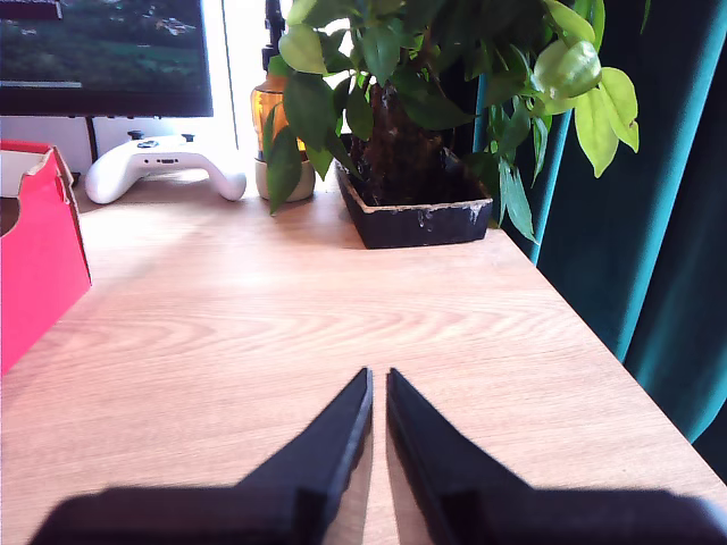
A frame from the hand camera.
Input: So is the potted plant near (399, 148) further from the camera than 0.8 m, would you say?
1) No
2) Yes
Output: 1
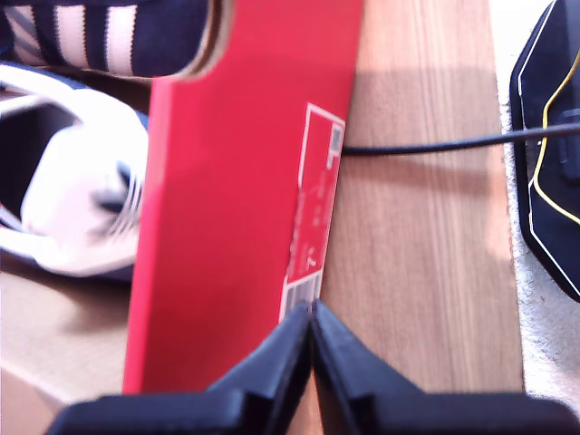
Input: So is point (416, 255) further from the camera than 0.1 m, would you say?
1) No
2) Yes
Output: 2
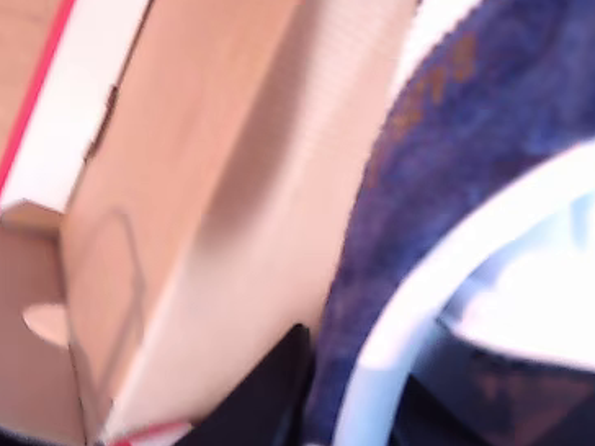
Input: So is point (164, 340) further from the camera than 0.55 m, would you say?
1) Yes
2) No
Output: 2
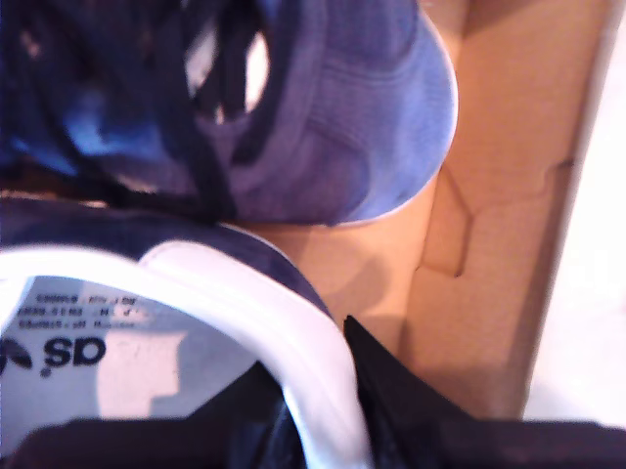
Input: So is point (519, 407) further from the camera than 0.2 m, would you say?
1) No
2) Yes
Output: 1
